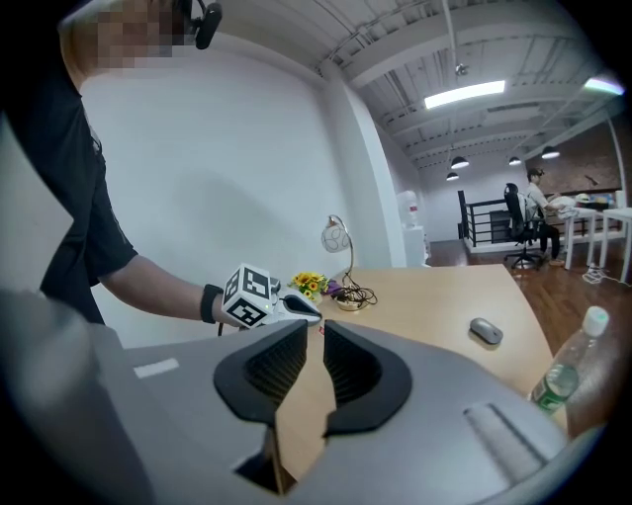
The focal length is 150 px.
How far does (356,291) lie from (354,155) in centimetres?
114.8

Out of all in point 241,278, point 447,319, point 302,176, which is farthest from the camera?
point 302,176

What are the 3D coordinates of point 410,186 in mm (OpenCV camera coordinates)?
(2575, -1796, 3450)

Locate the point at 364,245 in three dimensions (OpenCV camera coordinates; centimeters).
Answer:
(43.4, -6.2, 130.1)

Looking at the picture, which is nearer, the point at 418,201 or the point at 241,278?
the point at 241,278

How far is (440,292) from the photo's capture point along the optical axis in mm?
499

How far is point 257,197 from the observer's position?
695 mm

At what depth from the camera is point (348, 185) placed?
1.246 m

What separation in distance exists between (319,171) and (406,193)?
1223mm

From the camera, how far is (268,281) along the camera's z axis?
10.40 inches

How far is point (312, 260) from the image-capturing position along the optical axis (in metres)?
0.922

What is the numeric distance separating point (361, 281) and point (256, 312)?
2.436 ft

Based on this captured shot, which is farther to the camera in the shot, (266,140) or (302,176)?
(302,176)

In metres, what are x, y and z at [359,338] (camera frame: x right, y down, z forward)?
(0.025, 0.050, 0.078)

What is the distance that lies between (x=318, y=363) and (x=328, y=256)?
72.1 cm

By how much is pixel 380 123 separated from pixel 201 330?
12.855 ft

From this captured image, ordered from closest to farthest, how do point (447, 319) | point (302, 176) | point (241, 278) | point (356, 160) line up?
point (241, 278) → point (447, 319) → point (302, 176) → point (356, 160)

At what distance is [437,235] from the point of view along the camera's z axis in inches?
160.57

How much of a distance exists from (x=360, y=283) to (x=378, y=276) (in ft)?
0.416

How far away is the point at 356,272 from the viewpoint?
3.374ft

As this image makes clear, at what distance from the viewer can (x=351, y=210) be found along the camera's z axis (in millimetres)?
1267

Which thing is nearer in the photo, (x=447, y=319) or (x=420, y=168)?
(x=447, y=319)

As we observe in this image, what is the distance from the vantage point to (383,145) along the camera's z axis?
2.384m
